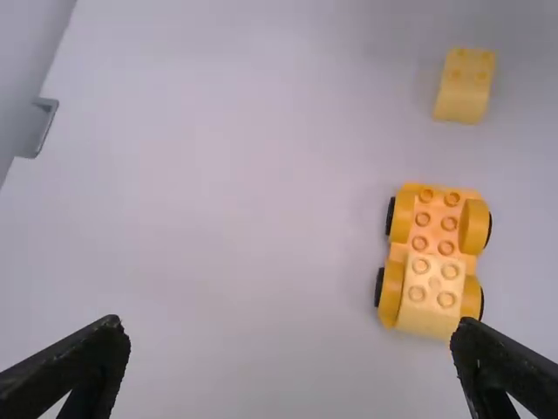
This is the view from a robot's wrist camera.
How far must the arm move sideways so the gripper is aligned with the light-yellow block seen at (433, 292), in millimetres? Right: 83 mm.
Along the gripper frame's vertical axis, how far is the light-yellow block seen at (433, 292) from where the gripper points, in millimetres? Down: 53 mm.
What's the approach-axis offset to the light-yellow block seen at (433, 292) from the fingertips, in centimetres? 8.3 cm.
